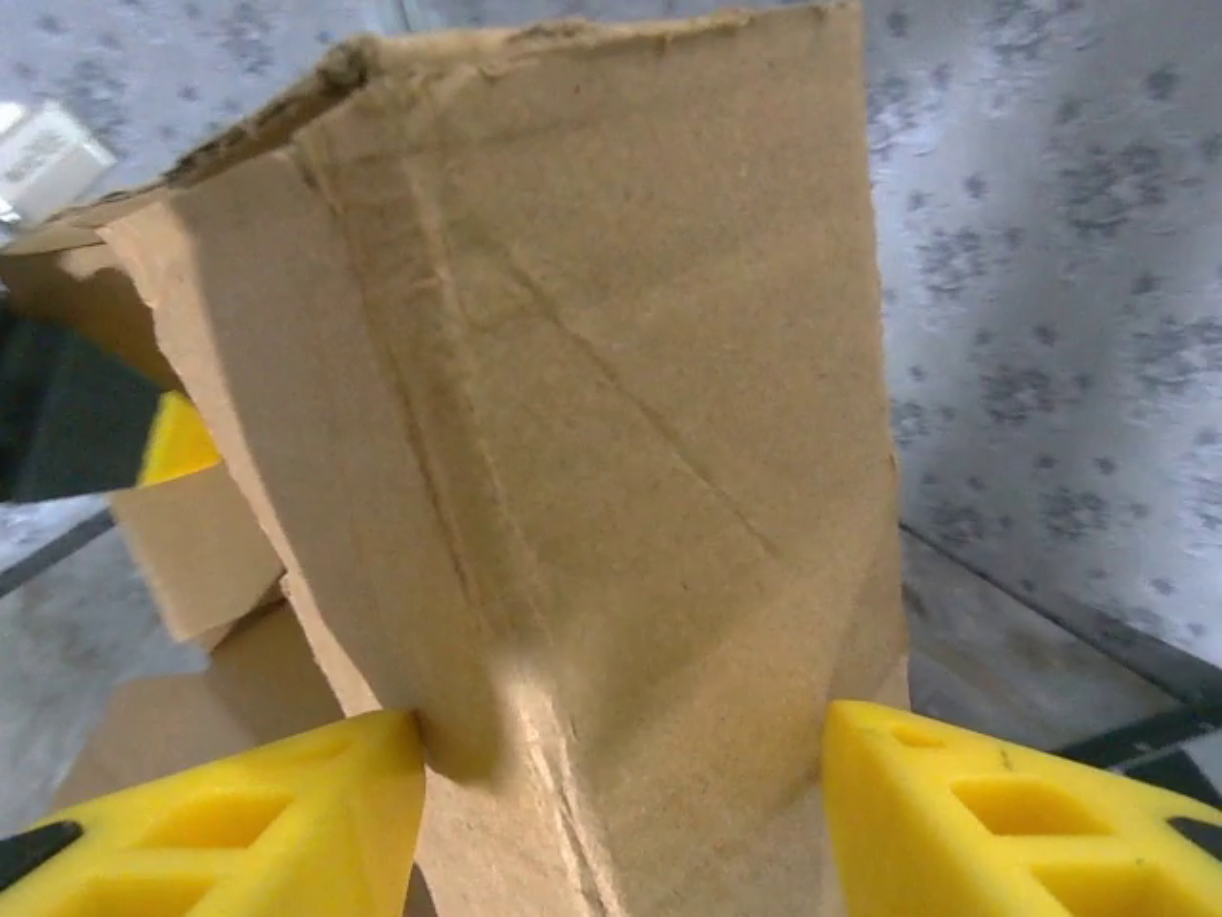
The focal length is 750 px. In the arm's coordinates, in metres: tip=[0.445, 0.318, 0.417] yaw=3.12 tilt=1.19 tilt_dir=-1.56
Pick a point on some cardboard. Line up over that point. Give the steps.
Cardboard: pixel (652, 367)
Where the gripper would land: (622, 741)
Offset right in the image ≈ 0.007 m
Offset up in the image ≈ 0.014 m
Image right, in the arm's axes = (cos(yaw), sin(yaw)) = (cos(3.12), sin(3.12)) = (-1.000, 0.022)
Image up, in the arm's axes = (-sin(yaw), cos(yaw)) = (-0.022, -1.000)
Move = offset right × image right + offset up × image up = 0.007 × (-1.000, 0.022) + 0.014 × (-0.022, -1.000) = (-0.007, -0.014) m
New position = tip + move = (0.445, 0.318) + (-0.007, -0.014) = (0.438, 0.304) m
Length of the move = √((-0.007)² + (-0.014)²) = 0.016 m
Lined up to begin with (within 0.02 m)? 0.016 < 0.02, so yes
